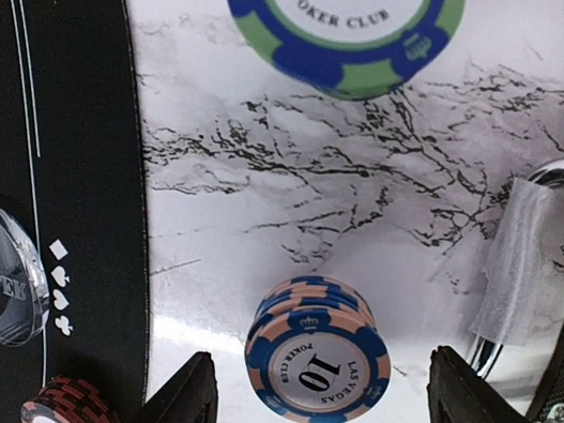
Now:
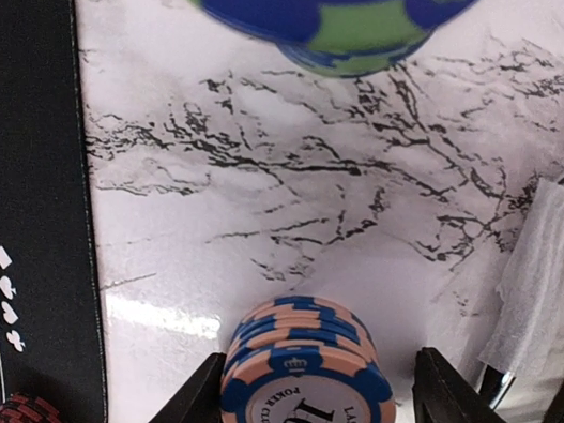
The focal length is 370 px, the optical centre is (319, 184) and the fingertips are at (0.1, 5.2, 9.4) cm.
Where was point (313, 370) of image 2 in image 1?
[323, 327]
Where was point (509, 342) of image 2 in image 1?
[494, 313]
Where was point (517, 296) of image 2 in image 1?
[498, 274]
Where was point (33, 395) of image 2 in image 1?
[75, 377]
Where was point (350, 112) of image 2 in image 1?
[360, 127]
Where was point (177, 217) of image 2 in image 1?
[221, 212]
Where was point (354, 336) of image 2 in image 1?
[354, 306]
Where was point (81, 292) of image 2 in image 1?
[133, 277]
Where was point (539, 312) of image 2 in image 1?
[518, 287]
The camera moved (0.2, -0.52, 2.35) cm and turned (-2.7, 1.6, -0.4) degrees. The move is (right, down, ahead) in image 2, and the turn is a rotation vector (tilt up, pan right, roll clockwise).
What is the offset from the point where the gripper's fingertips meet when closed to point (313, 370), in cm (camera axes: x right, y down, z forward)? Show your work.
Same point in image 1: (323, 327)
Lens distortion: too large to triangulate
Estimated depth: about 7.0 cm
Right of the camera: about -0.1 cm
Down from the camera: about 3.8 cm
From the fingertips = (right, down, depth) - fingertips = (-0.1, 3.8, 7.0) - (0.1, 5.2, 9.4) = (-0.2, -1.4, -2.4) cm
Between the fingers? no
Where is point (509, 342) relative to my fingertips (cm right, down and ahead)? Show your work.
Same point in image 1: (494, 313)
Lens distortion: too large to triangulate
Estimated depth: about 8.3 cm
Right of the camera: about 5.0 cm
Down from the camera: about 4.2 cm
From the fingertips = (right, down, depth) - fingertips = (5.0, 4.2, 8.3) - (0.1, 5.2, 9.4) = (4.9, -1.0, -1.1) cm
Between the fingers? maybe
